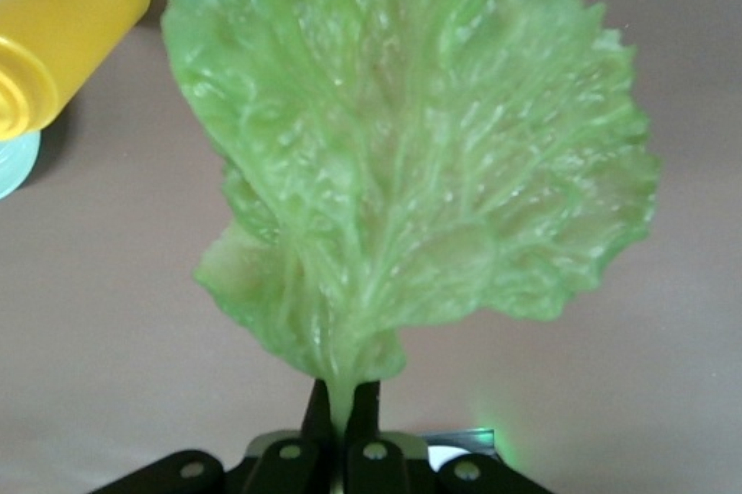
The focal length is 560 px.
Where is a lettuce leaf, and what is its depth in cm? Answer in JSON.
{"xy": [405, 185], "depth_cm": 12.5}
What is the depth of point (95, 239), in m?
0.462
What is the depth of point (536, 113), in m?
0.126
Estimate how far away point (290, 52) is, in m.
0.126
